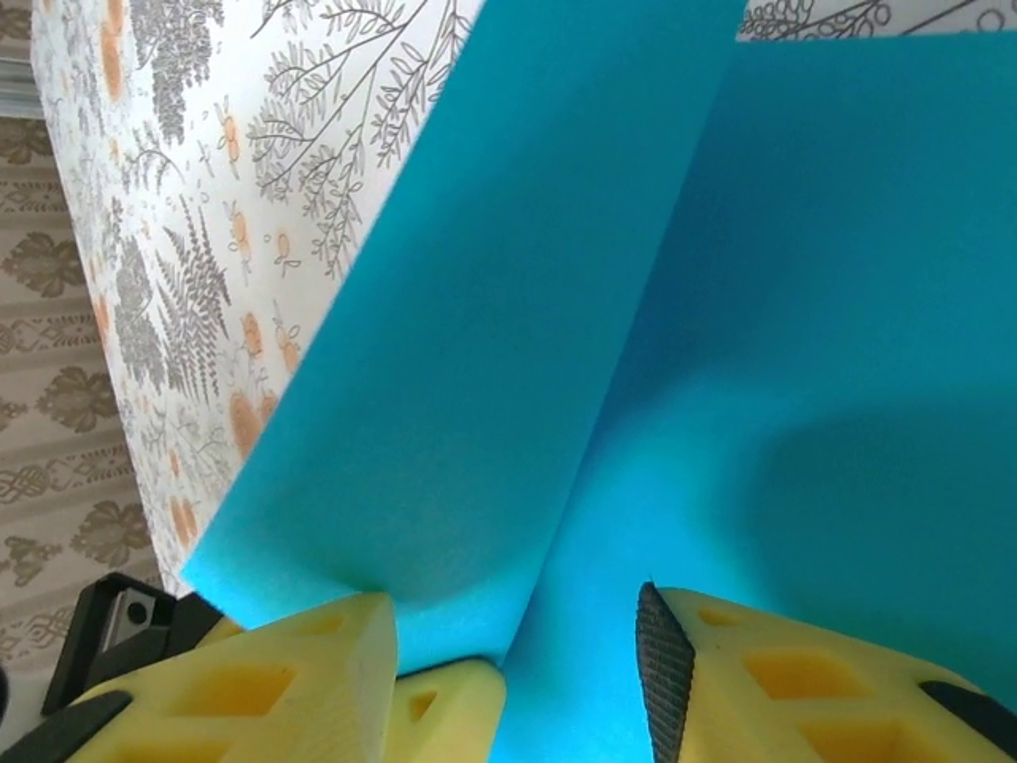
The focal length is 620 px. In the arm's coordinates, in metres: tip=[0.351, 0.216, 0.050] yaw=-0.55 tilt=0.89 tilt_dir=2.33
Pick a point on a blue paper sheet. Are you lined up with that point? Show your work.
Blue paper sheet: at (415, 461)
Where the gripper would land, going straight down: (659, 544)
Error right in the picture ≈ -0.012 m
Error up in the picture ≈ 0.025 m
Picture right, in the arm's axes = (cos(yaw), sin(yaw)) = (cos(-0.55), sin(-0.55)) = (0.853, -0.523)
Picture up, in the arm's axes = (-sin(yaw), cos(yaw)) = (0.523, 0.853)
Move = error right · picture right + error up · picture up = -0.012 · (0.853, -0.523) + 0.025 · (0.523, 0.853) = (0.003, 0.028) m
Target = tip + move = (0.351, 0.216) + (0.003, 0.028) = (0.354, 0.244) m
Length of the move = √(0.003² + 0.028²) = 0.028 m
Lined up (within 0.02 m)? 0.028 ≥ 0.02, so no
